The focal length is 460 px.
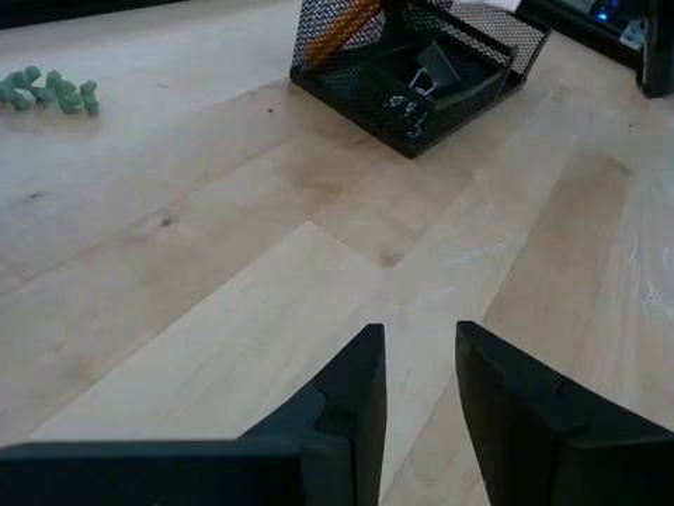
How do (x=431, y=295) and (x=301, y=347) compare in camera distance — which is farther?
(x=431, y=295)

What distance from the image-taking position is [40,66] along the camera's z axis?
0.254 m

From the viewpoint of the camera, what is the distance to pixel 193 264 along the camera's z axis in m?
0.188

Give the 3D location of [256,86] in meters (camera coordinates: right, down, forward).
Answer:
(-0.050, -0.105, 0.292)

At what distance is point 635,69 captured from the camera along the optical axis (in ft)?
1.717

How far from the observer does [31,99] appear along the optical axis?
233 millimetres

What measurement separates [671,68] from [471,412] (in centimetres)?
34.1

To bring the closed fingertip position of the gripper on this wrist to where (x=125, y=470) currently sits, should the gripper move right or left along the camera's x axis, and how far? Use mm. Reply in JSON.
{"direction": "left", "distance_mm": 36}

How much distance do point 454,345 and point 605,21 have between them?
581 mm

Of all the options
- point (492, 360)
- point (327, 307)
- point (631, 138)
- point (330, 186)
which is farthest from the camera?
point (631, 138)

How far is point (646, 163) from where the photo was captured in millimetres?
357

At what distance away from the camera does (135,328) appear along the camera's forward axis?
0.164 m

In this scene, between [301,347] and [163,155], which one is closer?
[301,347]

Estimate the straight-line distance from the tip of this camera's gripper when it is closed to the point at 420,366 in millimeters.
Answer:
76

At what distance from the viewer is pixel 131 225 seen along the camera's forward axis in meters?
0.194

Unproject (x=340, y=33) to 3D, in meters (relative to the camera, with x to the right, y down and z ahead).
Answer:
(0.003, -0.138, 0.286)

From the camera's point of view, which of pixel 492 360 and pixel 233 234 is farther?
pixel 233 234

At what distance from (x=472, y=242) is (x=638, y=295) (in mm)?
100

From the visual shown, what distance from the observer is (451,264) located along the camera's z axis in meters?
0.222

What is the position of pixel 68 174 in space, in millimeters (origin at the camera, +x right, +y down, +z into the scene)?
(-116, -34, 206)

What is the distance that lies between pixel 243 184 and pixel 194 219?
34mm

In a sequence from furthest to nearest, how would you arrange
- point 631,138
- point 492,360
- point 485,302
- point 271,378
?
1. point 631,138
2. point 485,302
3. point 271,378
4. point 492,360

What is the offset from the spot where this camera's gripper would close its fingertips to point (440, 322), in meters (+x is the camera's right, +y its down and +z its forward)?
(0.026, 0.010, 0.088)

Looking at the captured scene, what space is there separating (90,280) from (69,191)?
1.96 inches

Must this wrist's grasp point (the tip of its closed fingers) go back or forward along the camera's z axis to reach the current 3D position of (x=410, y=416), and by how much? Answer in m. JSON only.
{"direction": "forward", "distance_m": 0.055}

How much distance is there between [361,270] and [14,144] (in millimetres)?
163

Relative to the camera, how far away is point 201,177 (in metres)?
0.223
